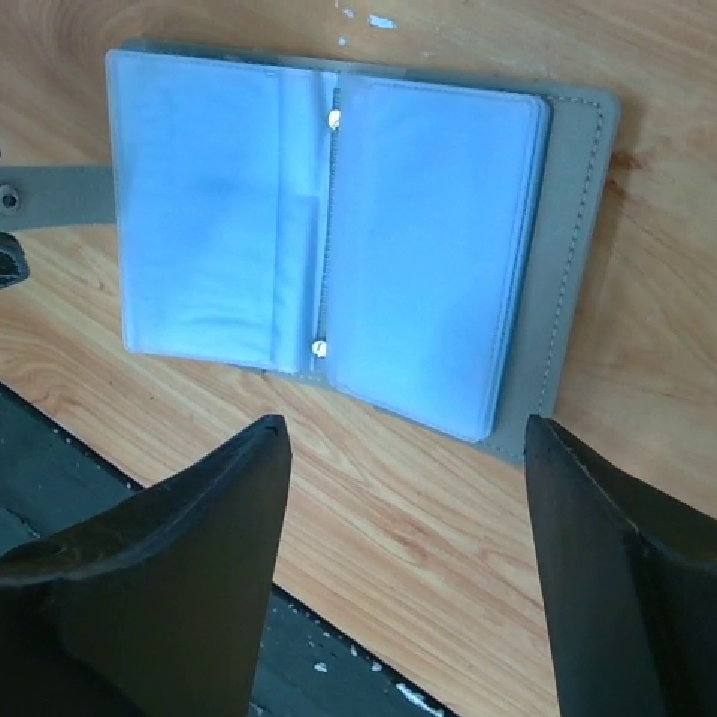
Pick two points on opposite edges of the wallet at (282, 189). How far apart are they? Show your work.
Real size ≈ 9.9 cm
Edge pixels: (242, 367), (313, 58)
Size in the image = √((313 - 242)² + (367 - 58)²) = 317 px
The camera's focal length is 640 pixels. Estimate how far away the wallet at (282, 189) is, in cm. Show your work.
Depth = focal length × real size / size in the image = 640 × 9.9 / 317 = 20.0 cm
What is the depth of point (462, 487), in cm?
21.5
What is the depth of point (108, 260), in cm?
24.8
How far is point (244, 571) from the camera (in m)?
0.106
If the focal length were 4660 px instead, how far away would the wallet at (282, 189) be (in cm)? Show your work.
Depth = focal length × real size / size in the image = 4660 × 9.9 / 317 = 145.5 cm
